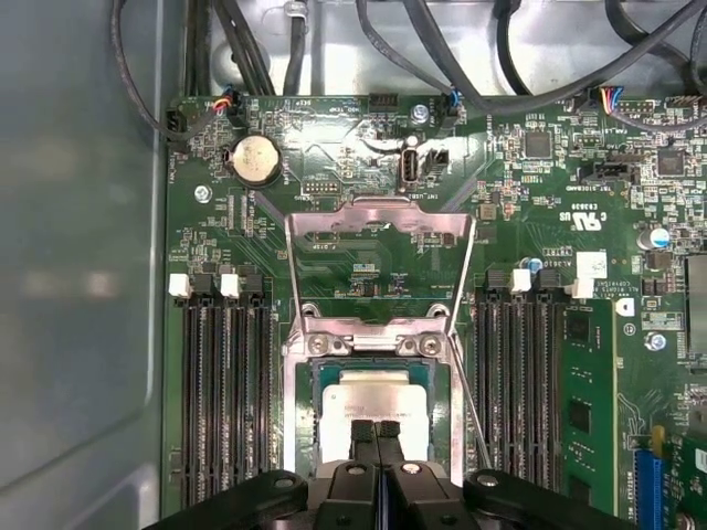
The camera is separated from the cpu cover near (381,216) by 184 mm.
Looking through the camera, the spot at (442,306) is about 187 mm away.
The estimated distance from the cpu cover near (381,216) to the spot at (559,182) is 80 mm.
In this photo, of the spot at (362,434) and the thin locking lever near (472,403), the one closer to the camera is the spot at (362,434).
Of the spot at (373,483) and the spot at (613,427), the one farther from the camera is the spot at (613,427).
The depth of the spot at (559,182) is 190 mm.
The spot at (274,43) is at a depth of 211 mm.
The 3D distance between the thin locking lever near (472,403) and the spot at (366,316) comes to 58 mm.
